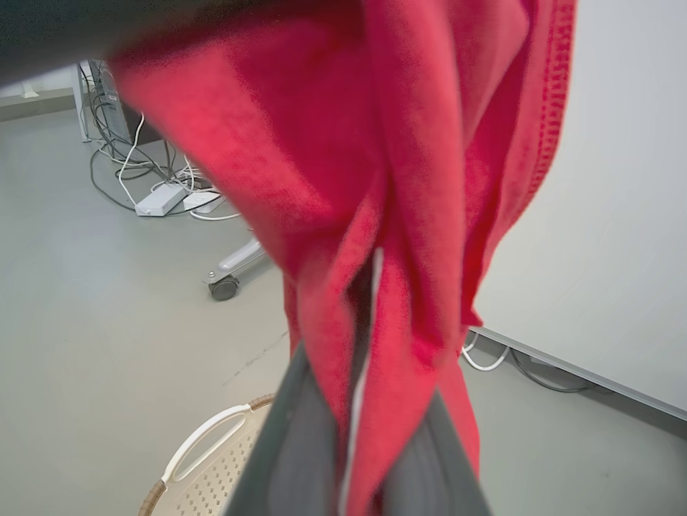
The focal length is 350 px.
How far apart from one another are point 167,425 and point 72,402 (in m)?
0.18

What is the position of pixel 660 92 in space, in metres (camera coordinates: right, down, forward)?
(0.364, -0.191, 0.370)

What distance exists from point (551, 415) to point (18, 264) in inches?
49.48

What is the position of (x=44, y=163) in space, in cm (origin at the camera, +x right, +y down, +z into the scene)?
(-123.2, -39.1, 145.8)

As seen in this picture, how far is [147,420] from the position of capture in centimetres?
57.3

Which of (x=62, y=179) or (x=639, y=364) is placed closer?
(x=639, y=364)

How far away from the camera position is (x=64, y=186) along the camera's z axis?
1.29m

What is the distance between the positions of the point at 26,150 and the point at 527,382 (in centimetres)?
208.6

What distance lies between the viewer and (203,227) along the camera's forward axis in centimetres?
107.9

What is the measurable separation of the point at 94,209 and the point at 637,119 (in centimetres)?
138.4

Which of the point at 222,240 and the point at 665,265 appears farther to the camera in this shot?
the point at 222,240

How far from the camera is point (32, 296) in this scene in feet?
2.65

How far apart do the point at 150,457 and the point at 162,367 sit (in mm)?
171

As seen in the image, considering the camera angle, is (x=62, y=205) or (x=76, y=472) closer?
(x=76, y=472)

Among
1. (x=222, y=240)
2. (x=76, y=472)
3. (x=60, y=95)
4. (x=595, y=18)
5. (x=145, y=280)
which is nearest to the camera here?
(x=595, y=18)

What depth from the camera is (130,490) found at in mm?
487

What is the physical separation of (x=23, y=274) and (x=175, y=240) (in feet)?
1.16

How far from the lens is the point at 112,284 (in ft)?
2.79

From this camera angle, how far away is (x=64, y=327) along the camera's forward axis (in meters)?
0.73

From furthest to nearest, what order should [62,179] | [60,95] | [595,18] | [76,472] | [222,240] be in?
[60,95] > [62,179] > [222,240] > [76,472] > [595,18]

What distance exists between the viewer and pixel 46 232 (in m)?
1.03

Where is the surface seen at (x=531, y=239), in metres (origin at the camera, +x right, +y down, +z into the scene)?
(0.292, -0.030, 0.530)

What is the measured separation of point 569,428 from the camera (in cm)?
57.5
